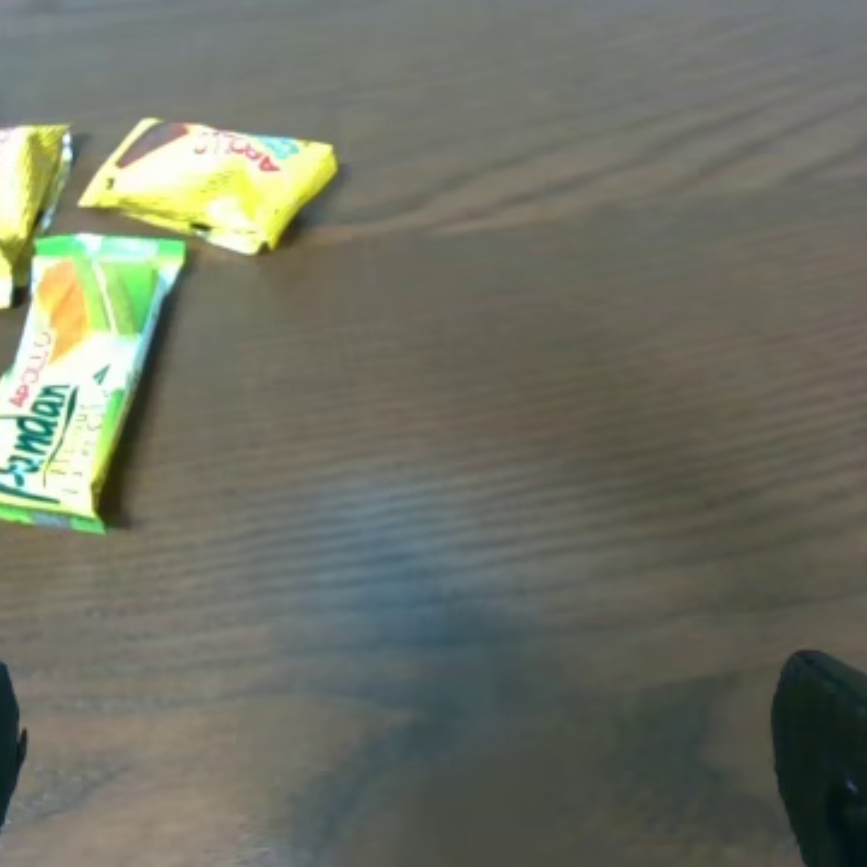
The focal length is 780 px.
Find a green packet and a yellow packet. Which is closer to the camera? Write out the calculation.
Green packet: at (30, 478), depth ≈ 22.9 cm
Yellow packet: at (210, 181), depth ≈ 29.4 cm
Comparison: 22.9 < 29.4
Answer: green packet
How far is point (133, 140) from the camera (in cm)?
32.1
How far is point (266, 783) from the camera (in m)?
0.191
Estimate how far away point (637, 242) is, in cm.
29.2
